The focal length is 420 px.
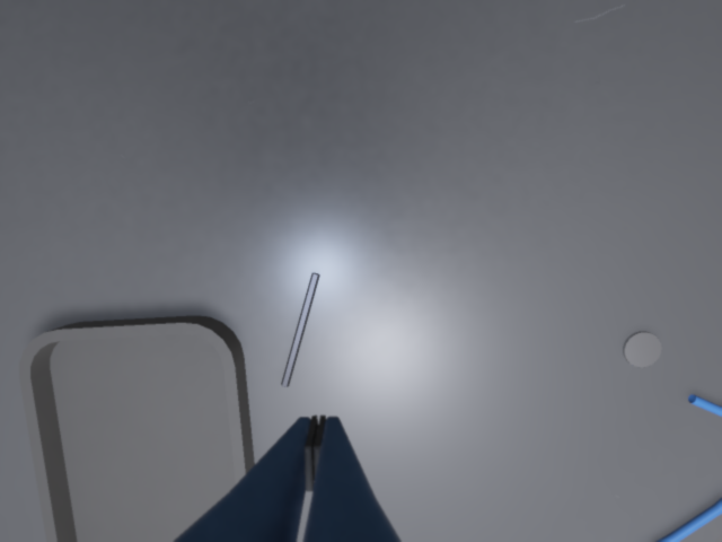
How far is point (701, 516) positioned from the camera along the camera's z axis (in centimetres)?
23.8

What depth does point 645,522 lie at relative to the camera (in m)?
0.242

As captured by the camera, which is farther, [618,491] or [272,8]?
[618,491]

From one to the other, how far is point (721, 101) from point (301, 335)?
0.248m

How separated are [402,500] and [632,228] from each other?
0.197 meters

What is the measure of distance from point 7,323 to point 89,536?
0.436 feet

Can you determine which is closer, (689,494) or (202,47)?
(202,47)

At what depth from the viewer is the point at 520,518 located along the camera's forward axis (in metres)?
0.243

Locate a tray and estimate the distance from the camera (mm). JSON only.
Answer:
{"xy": [134, 425], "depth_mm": 237}

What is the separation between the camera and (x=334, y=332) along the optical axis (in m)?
0.231

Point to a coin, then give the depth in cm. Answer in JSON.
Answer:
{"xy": [642, 349], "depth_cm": 22.7}

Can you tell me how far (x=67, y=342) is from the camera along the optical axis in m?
0.231

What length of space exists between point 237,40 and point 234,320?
0.146 meters

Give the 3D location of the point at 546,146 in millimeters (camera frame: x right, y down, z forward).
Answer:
(96, -65, 217)

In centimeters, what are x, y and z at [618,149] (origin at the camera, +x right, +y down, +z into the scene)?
(13.3, -6.3, 21.7)

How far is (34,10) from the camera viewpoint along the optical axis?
0.698ft

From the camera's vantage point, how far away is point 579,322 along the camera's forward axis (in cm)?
22.8

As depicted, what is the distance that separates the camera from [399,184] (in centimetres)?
22.1
